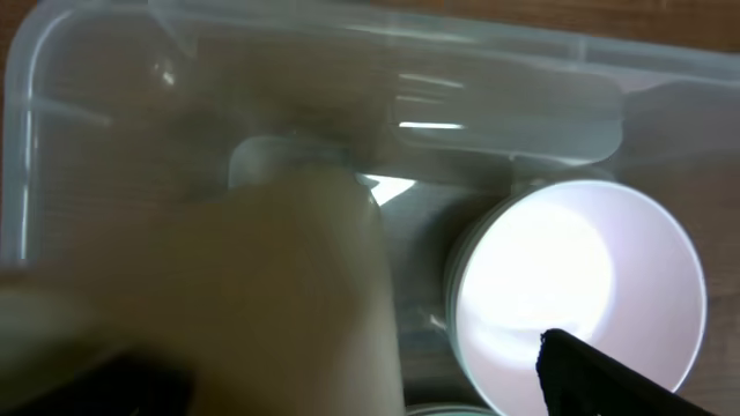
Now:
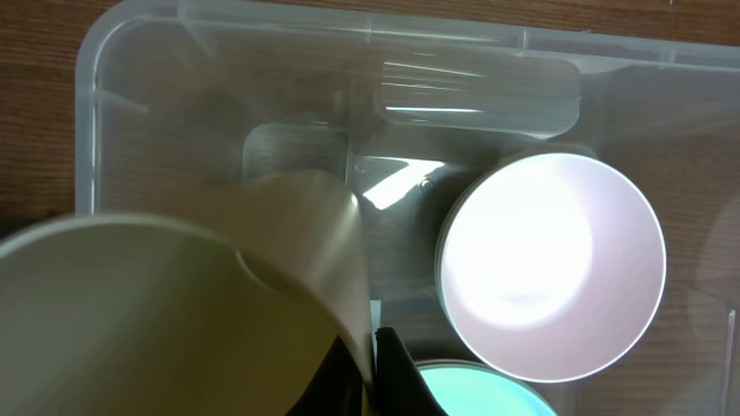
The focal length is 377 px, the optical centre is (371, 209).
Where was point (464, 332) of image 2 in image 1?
[475, 374]
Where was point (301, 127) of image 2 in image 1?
[296, 143]
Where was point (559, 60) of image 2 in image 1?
[603, 76]
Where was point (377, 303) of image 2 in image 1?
hidden
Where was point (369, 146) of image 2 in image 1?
[372, 165]
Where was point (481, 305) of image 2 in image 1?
[494, 344]
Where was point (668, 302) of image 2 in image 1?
hidden
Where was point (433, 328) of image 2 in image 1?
[434, 364]
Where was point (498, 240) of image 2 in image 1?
[514, 273]
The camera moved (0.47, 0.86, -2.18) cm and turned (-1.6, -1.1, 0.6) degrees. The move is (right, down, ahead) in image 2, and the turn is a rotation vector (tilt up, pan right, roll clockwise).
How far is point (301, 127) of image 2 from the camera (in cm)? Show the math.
In image 1: (296, 143)
Lens distortion: small
With the camera's turn undone = (296, 143) rotated by (1.6, 1.1, -0.6) degrees = (302, 133)
Parallax in y = 133 - 127 = 6 px, too small to triangulate
Estimated depth: about 24.7 cm
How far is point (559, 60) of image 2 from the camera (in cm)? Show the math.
In image 1: (603, 76)
Lens distortion: small
With the camera's turn undone = (603, 76) rotated by (1.6, 1.1, -0.6) degrees = (614, 60)
Parallax in x = 614 - 559 = 55 px
Pixels from centre = 614 - 371 = 243 px
Depth = (focal length * move right - pixels from centre * move ahead) / parallax = (377 * 0.47 - 243 * (-2.18)) / 55 = (177.19 - (-529.74)) / 55 = 706.93 / 55 = 12.9 cm
